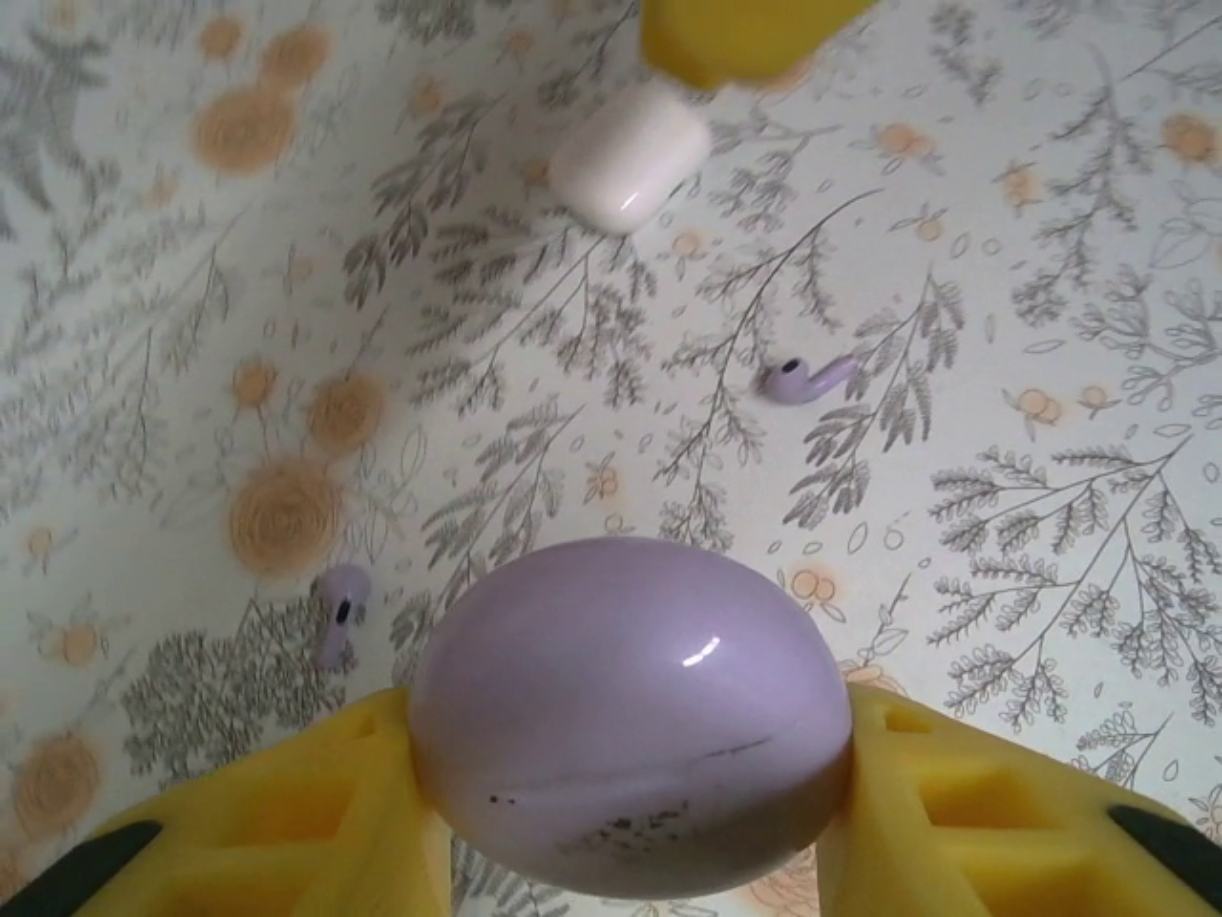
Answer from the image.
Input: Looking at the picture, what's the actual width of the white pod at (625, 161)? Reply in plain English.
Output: The white pod at (625, 161) is roughly 0.06 m across.
